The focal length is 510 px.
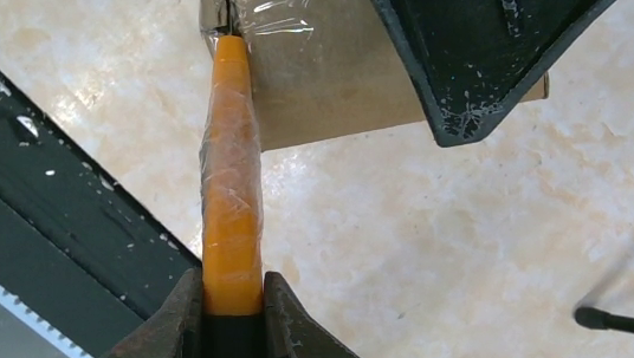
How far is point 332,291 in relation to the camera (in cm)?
42.1

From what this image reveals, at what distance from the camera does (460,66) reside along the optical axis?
4.84 inches

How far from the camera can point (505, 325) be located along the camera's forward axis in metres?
0.47

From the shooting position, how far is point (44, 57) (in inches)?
12.82

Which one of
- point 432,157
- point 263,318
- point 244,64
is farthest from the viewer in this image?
point 432,157

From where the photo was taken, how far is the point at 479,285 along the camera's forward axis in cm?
44.9

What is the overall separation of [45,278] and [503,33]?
0.36 meters

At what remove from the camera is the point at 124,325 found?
1.255ft

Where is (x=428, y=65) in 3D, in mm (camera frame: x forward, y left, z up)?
(123, -25, 26)

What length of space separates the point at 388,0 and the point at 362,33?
0.08 m

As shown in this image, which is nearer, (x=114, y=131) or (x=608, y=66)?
(x=114, y=131)

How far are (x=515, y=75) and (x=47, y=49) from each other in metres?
0.31

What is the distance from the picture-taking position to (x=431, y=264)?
433 millimetres

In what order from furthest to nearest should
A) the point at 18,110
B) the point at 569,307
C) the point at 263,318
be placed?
the point at 569,307
the point at 18,110
the point at 263,318

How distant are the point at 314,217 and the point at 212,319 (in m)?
0.28

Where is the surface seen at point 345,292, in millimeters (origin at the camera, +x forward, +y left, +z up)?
(423, -23, -94)

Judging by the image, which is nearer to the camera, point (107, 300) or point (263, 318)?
point (263, 318)

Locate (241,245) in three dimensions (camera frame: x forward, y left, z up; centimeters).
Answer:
(12.7, 1.9, -1.7)

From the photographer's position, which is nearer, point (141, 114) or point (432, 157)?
point (141, 114)

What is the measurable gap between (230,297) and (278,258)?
11.23 inches

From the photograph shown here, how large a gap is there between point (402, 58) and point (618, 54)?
0.36m

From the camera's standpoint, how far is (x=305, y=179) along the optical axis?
15.33 inches

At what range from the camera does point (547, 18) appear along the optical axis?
0.11m
